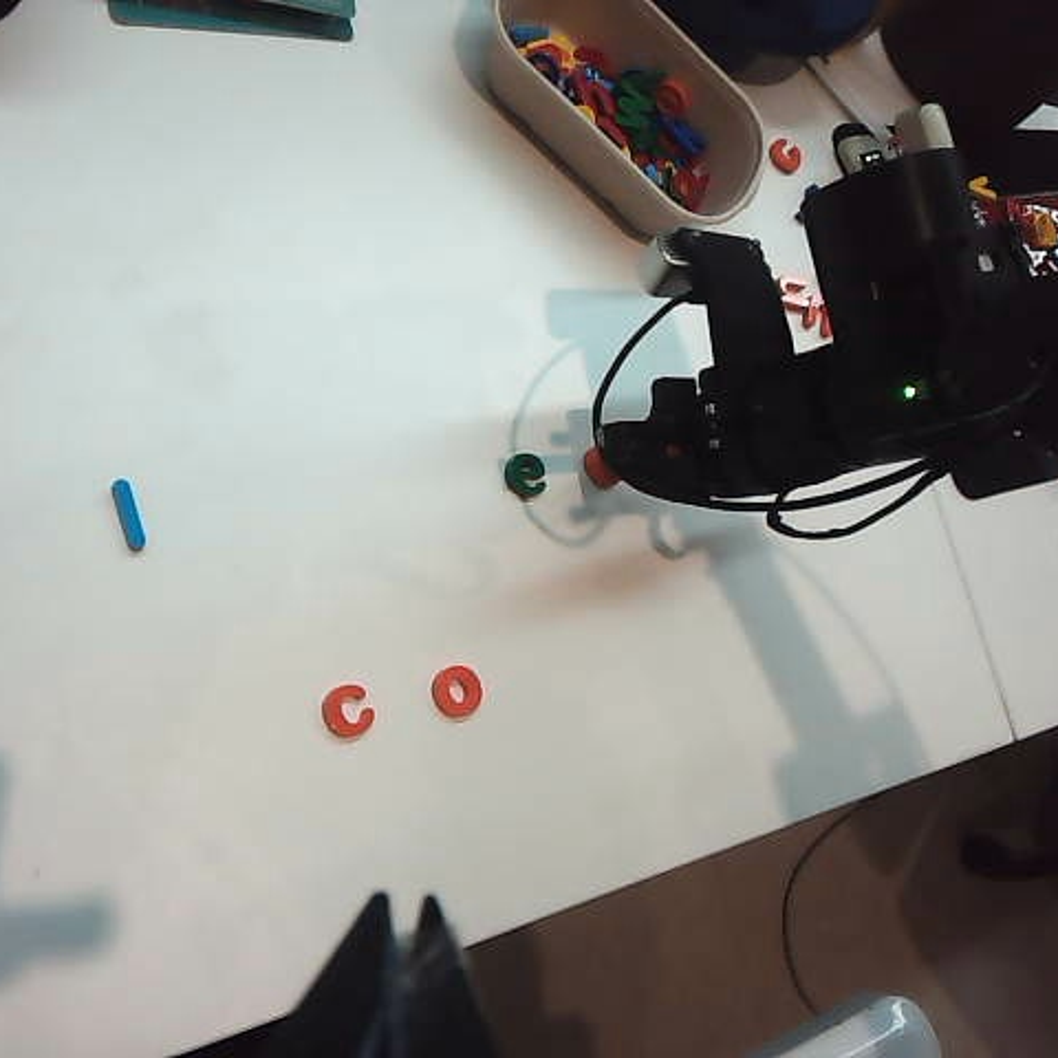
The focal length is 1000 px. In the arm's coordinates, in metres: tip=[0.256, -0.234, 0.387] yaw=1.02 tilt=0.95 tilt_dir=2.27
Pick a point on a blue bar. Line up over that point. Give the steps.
Blue bar: pixel (124, 514)
Where the gripper would land: (103, 920)
Error right in the image ≈ -0.020 m, ignoring height (the point only appears right of the landing spot because of the viewpoint)
Error up in the image ≈ 0.164 m
Image right, in the arm's axes = (cos(yaw), sin(yaw)) = (cos(1.02), sin(1.02)) = (0.523, 0.852)
Image up, in the arm's axes = (-sin(yaw), cos(yaw)) = (-0.852, 0.523)
Move = error right × image right + error up × image up = -0.020 × (0.523, 0.852) + 0.164 × (-0.852, 0.523) = (-0.150, 0.069) m
New position = tip + move = (0.256, -0.234) + (-0.150, 0.069) = (0.106, -0.165) m
Length of the move = √((-0.150)² + 0.069²) = 0.165 m
Already lined up (within 0.02 m)? 0.165 ≥ 0.02, so no
